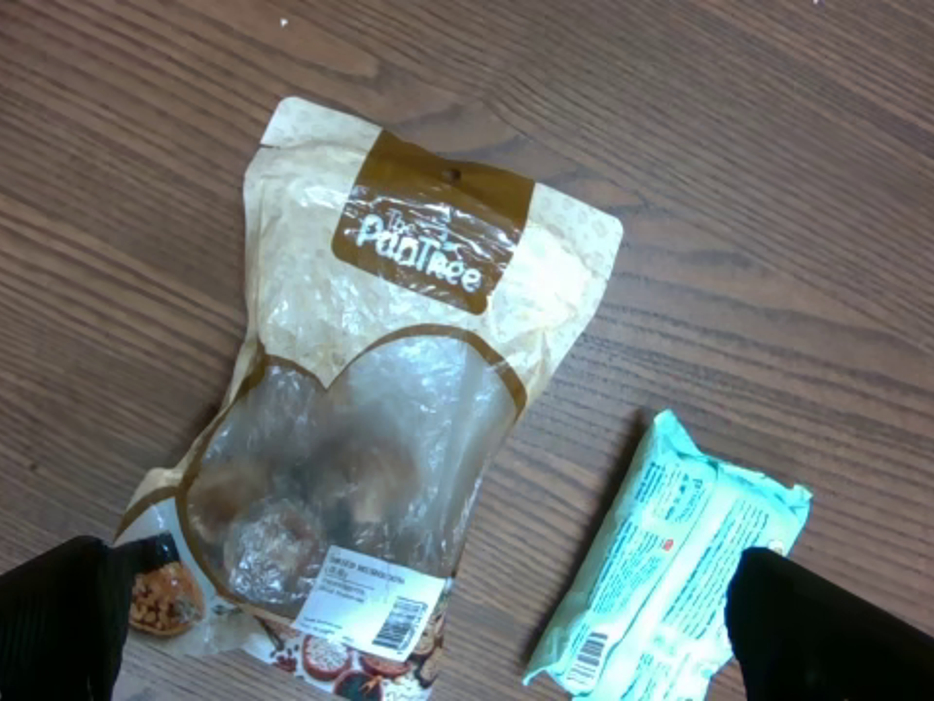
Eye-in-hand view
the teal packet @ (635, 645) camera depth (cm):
26.3
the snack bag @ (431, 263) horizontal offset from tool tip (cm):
right 0.4
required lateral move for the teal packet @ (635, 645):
right
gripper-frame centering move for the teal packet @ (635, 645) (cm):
right 8.9 / down 15.4
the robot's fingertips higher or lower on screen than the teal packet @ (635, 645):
higher
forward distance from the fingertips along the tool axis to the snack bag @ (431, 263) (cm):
17.2
